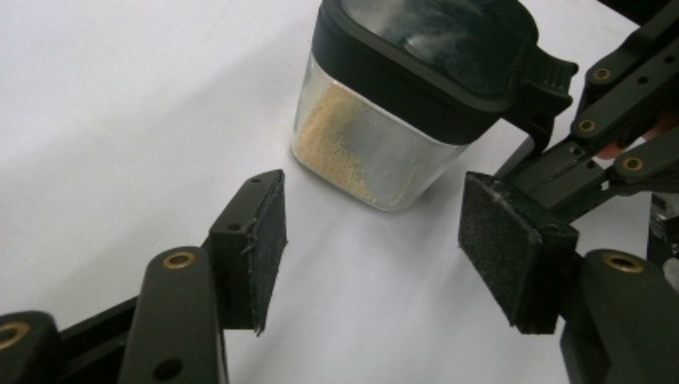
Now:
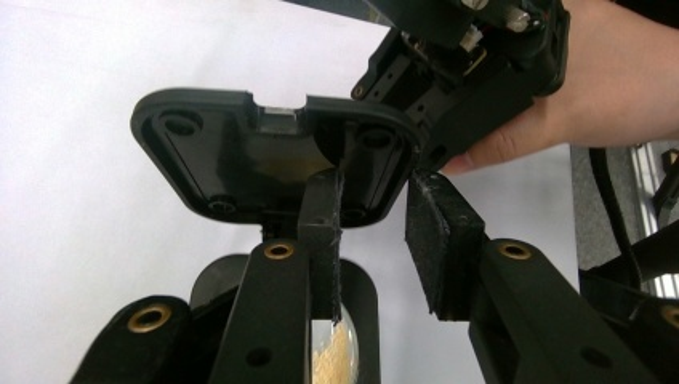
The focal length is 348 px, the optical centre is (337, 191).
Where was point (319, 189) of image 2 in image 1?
on the gripper
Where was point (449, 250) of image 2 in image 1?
on the gripper
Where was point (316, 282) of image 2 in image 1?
on the gripper
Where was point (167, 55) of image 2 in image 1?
out of view
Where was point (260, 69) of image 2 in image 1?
out of view
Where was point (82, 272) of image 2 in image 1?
out of view
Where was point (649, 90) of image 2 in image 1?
out of view
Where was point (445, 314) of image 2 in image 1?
on the gripper
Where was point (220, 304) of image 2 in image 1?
on the gripper
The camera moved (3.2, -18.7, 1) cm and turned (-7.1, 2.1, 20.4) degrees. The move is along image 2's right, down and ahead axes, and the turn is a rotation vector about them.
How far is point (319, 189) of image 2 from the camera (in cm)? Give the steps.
Same point in image 1: it moves with the camera, so can't triangulate
Depth ≈ 8.9 cm
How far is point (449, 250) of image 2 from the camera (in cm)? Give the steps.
Same point in image 1: it moves with the camera, so can't triangulate
Depth ≈ 7.7 cm
